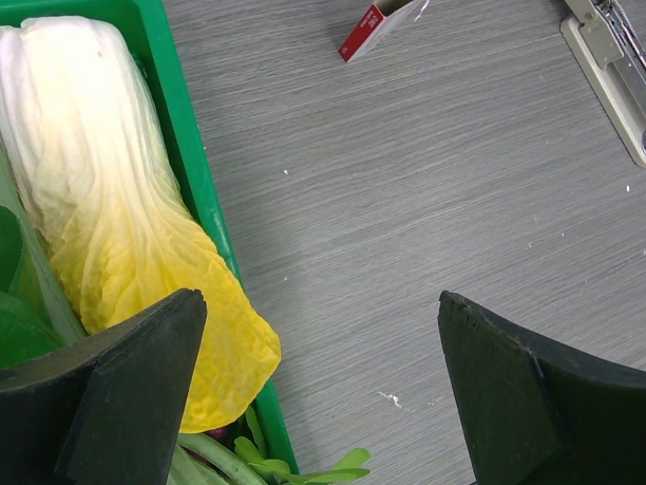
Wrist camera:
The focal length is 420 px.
Tell which is farther away: the spot at pixel (97, 308) or the spot at pixel (567, 188). -> the spot at pixel (567, 188)
Could you tell me how far apart the spot at pixel (567, 188) and the spot at pixel (139, 176) really are? -> 32.9 cm
How far from the camera would you say the spot at pixel (222, 153) is? -> 27.4 cm
Along the viewing direction, how far away is the spot at pixel (24, 25)? -> 18.7 cm
